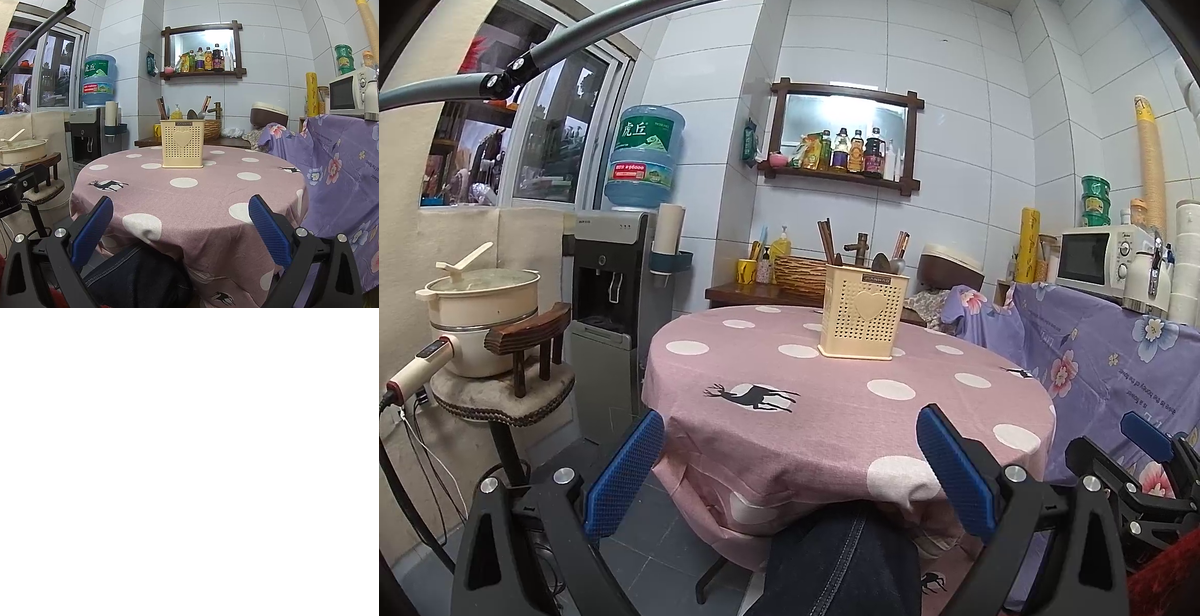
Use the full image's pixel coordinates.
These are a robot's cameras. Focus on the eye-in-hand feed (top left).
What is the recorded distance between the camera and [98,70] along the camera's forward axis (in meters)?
0.96

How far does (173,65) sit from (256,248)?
1.57m

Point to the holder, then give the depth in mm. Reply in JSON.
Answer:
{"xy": [182, 143], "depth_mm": 529}

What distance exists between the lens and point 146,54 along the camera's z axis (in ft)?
3.85

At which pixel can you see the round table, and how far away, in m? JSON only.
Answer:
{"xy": [208, 191], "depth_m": 0.373}

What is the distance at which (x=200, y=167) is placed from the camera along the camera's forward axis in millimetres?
547

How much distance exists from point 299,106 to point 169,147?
4.221 feet

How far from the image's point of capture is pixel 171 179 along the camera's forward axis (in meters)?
0.44

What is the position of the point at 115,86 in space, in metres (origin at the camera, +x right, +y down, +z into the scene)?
(-0.586, -0.538, 1.190)

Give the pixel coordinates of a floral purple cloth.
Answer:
(345, 169)

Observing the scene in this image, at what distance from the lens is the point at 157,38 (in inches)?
51.42

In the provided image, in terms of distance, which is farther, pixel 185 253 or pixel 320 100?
pixel 320 100

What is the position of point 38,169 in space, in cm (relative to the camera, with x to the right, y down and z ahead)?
(-14.5, 1.7, 11.4)

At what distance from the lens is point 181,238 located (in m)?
0.23

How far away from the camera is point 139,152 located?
2.522ft

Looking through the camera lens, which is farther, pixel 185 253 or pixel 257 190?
pixel 257 190

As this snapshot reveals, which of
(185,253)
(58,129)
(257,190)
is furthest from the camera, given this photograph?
(58,129)

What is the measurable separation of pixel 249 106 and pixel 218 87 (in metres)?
0.31

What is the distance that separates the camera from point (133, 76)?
1.14m

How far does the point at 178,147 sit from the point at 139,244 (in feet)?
1.05
